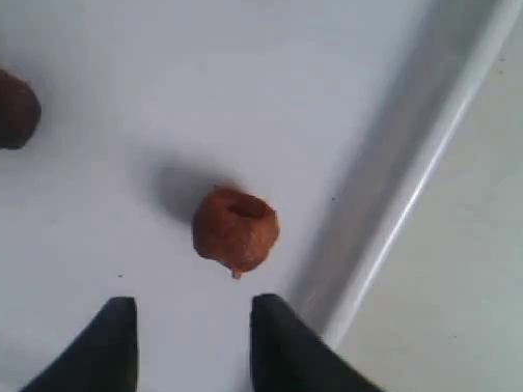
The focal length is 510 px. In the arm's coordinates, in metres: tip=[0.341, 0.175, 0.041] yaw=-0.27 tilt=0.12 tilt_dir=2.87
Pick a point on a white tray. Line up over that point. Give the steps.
White tray: at (313, 84)
Where the gripper would land: (208, 258)
Error right in the image ≈ 0.028 m
Error up in the image ≈ 0.051 m
Image right, in the arm's axes = (cos(yaw), sin(yaw)) = (cos(-0.27), sin(-0.27)) = (0.964, -0.267)
Image up, in the arm's axes = (-sin(yaw), cos(yaw)) = (0.267, 0.964)
Move = error right · image right + error up · image up = 0.028 · (0.964, -0.267) + 0.051 · (0.267, 0.964) = (0.041, 0.042) m
New position = tip + move = (0.341, 0.175) + (0.041, 0.042) = (0.382, 0.217) m
Distance to move = √(0.041² + 0.042²) = 0.059 m
Lined up before moving (within 0.02 m)? 0.059 ≥ 0.02, so no
